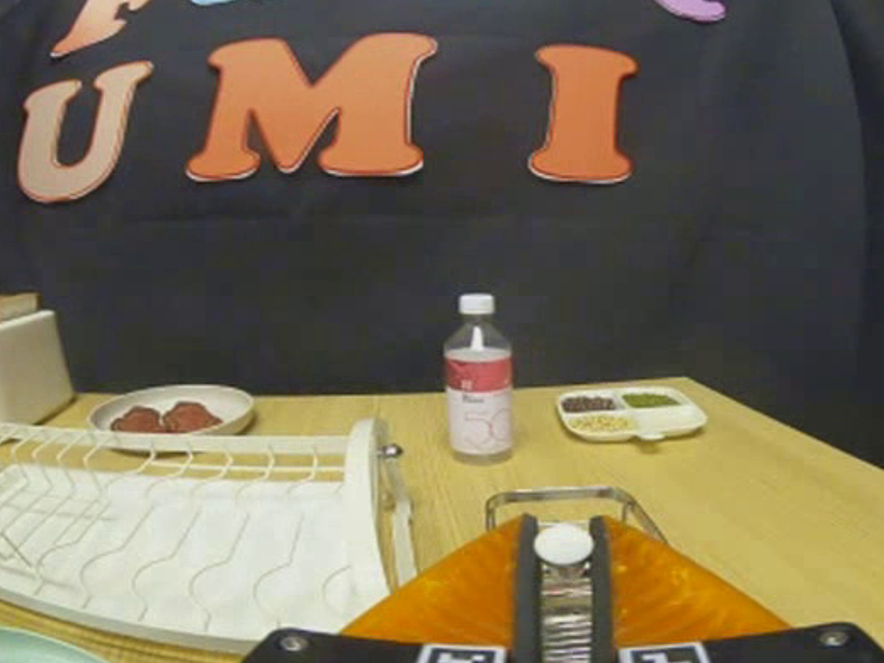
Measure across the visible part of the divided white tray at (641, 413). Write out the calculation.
Physical span ≈ 16.0 cm
Edges: (556, 413), (706, 413)
Span in the image = 706 - 556 = 150 px
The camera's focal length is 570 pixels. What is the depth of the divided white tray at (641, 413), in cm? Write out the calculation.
Distance from the camera = focal length * physical span / span in the image = 570 * 16.0 / 150 = 60.8 cm
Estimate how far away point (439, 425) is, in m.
0.58
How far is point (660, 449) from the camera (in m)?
0.52
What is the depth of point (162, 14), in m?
0.56
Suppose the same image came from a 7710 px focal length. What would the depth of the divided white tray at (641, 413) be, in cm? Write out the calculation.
Distance from the camera = focal length * physical span / span in the image = 7710 * 16.0 / 150 = 822.4 cm
